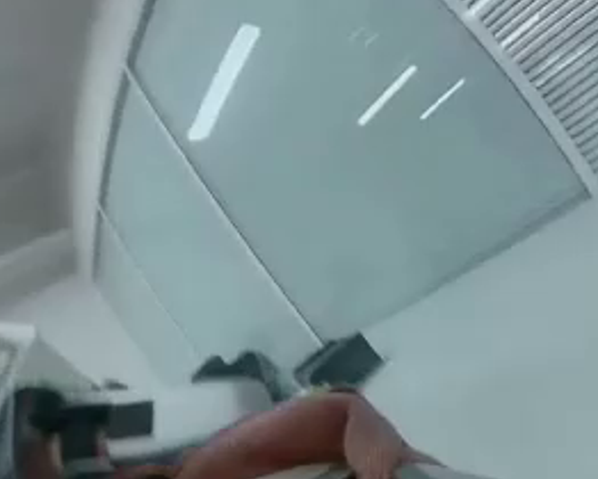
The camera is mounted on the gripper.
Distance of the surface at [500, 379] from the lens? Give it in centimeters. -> 29.9 centimeters
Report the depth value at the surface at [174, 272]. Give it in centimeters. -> 187.4 centimeters
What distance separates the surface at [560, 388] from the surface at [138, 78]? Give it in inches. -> 72.9 inches
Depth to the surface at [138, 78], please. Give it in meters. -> 1.544 meters
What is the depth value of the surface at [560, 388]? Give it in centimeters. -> 21.8 centimeters
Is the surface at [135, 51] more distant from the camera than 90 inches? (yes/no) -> no
